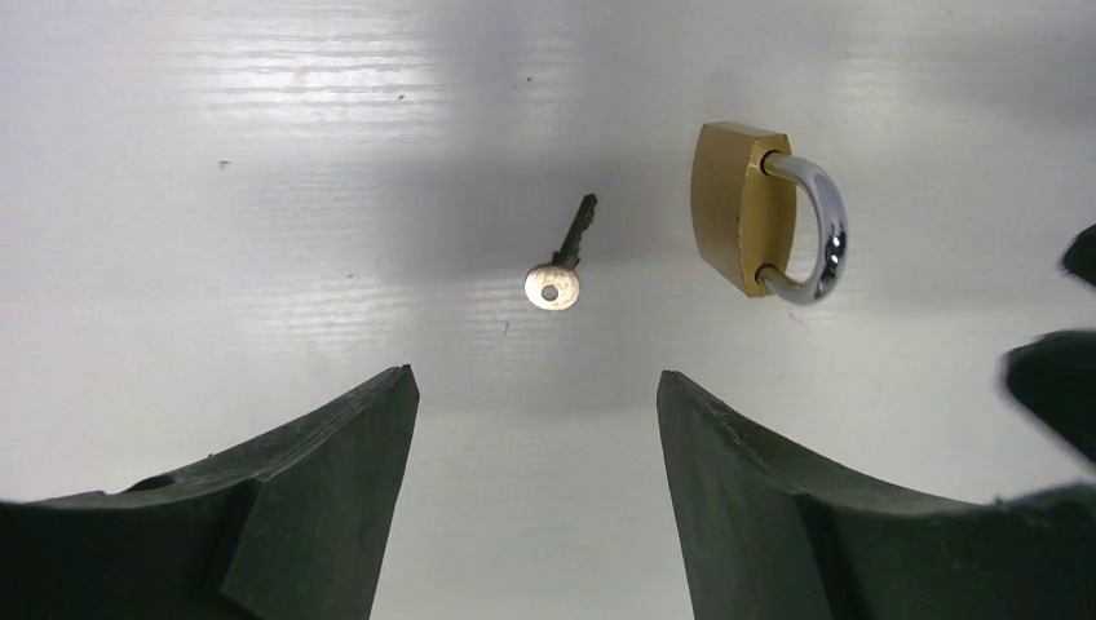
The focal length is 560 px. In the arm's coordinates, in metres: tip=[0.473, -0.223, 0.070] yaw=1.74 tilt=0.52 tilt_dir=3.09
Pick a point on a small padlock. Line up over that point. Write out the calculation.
Small padlock: at (747, 164)
Where the gripper would land: (524, 305)
Error right in the image ~ 0.060 m
Error up in the image ~ 0.053 m
Image right, in the arm's axes = (cos(yaw), sin(yaw)) = (cos(1.74), sin(1.74)) = (-0.168, 0.986)
Image up, in the arm's axes = (-sin(yaw), cos(yaw)) = (-0.986, -0.168)
Move = error right * image right + error up * image up = 0.060 * (-0.168, 0.986) + 0.053 * (-0.986, -0.168) = (-0.062, 0.050) m
Target = tip + move = (0.473, -0.223) + (-0.062, 0.050) = (0.411, -0.173) m
Length of the move = sqrt((-0.062)**2 + 0.050**2) = 0.080 m
Lined up to begin with (within 0.02 m)? 0.080 >= 0.02, so no
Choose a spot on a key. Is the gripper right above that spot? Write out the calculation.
Key: at (549, 278)
Where the gripper would land: (524, 305)
Error right in the image ~ 0.009 m
Error up in the image ~ 0.010 m
Image right, in the arm's axes = (cos(yaw), sin(yaw)) = (cos(1.74), sin(1.74)) = (-0.168, 0.986)
Image up, in the arm's axes = (-sin(yaw), cos(yaw)) = (-0.986, -0.168)
Move = error right * image right + error up * image up = 0.009 * (-0.168, 0.986) + 0.010 * (-0.986, -0.168) = (-0.011, 0.007) m
Target = tip + move = (0.473, -0.223) + (-0.011, 0.007) = (0.462, -0.216) m
Length of the move = sqrt((-0.011)**2 + 0.007**2) = 0.013 m
Lined up (within 0.02 m)? 0.013 < 0.02, so yes
